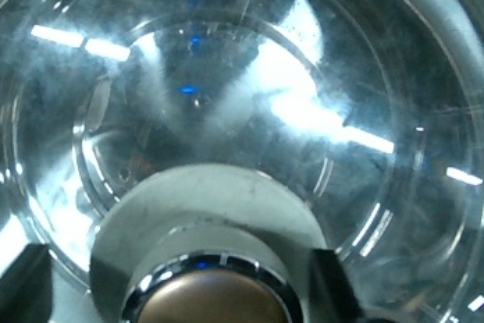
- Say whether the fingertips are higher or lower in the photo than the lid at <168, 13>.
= lower
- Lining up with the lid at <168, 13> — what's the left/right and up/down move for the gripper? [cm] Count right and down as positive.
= -0.8, -8.5
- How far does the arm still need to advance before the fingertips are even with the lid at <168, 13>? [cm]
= 6.5
